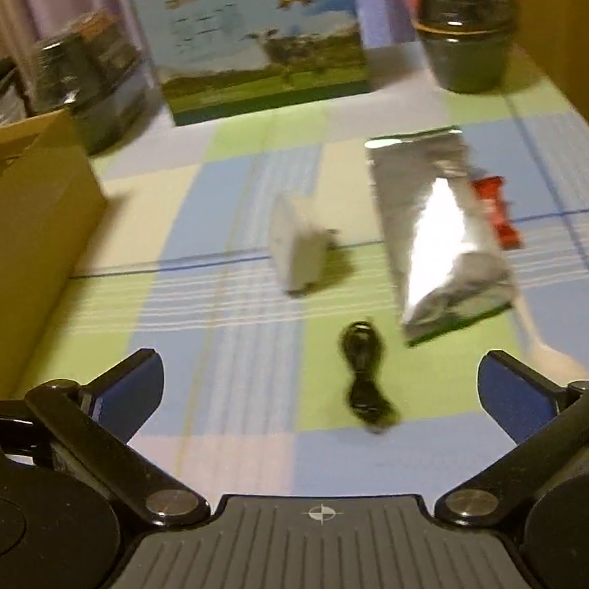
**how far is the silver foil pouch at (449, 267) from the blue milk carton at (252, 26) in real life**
Roughly 409 mm.

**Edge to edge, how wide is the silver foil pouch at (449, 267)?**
Roughly 78 mm.

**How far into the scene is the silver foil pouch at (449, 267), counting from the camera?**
Roughly 339 mm.

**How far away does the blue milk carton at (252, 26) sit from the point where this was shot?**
Roughly 588 mm.

